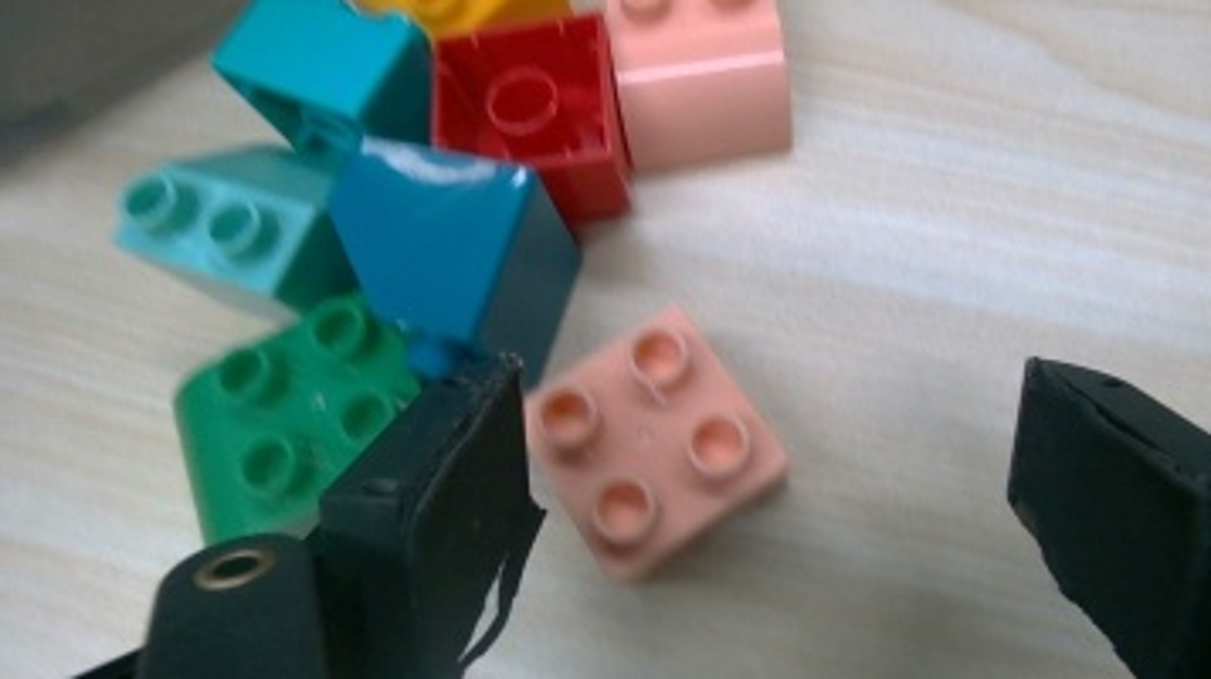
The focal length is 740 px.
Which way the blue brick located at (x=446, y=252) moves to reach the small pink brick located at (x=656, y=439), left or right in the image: right.
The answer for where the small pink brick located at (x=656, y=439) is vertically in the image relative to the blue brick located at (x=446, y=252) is down.
